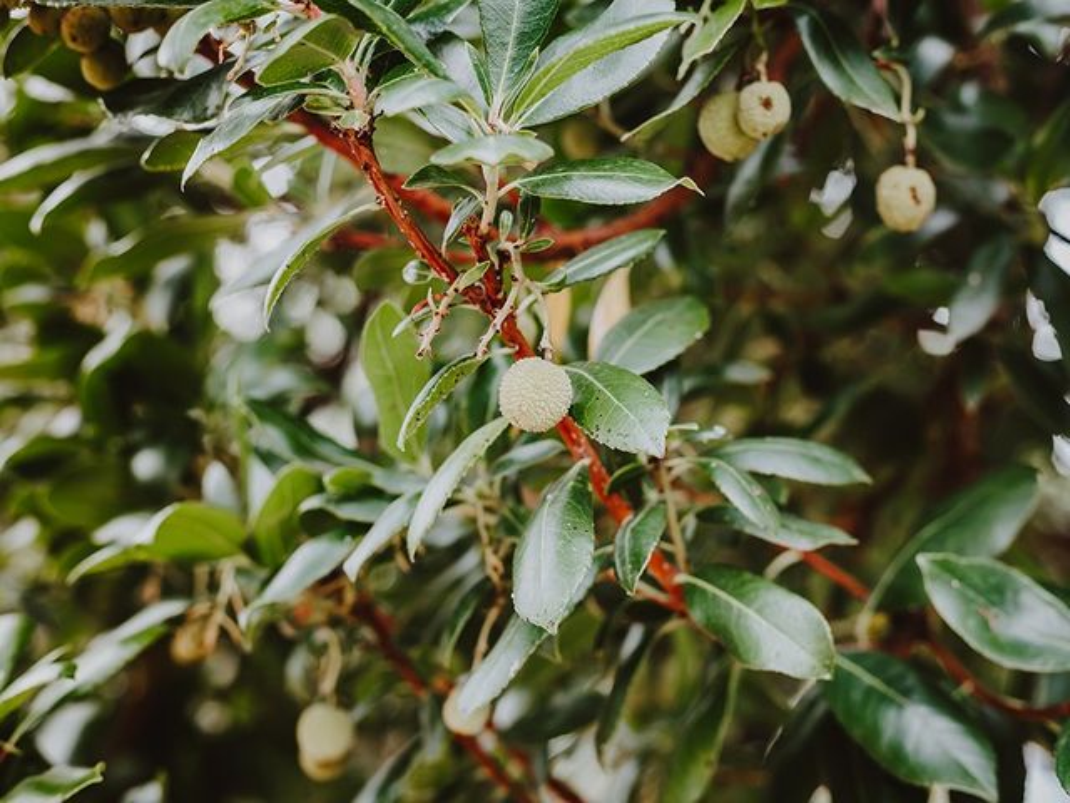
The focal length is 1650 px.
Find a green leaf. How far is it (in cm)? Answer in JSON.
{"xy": [601, 181], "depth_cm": 42.1}
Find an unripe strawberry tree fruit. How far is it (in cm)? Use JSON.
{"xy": [535, 393], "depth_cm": 41.6}
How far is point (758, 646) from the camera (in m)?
0.471
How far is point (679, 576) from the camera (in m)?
0.508
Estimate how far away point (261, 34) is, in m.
0.429
